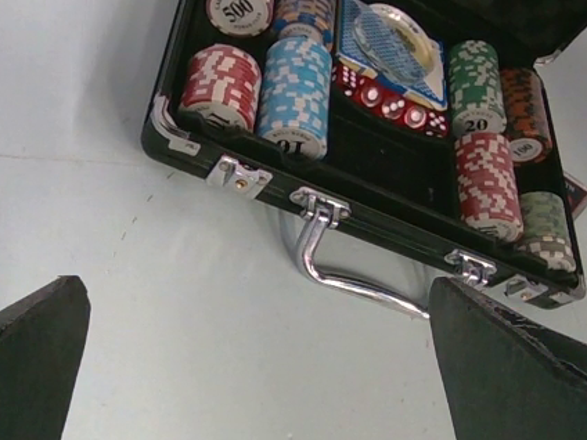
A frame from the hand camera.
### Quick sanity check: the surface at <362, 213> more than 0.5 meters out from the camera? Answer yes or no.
no

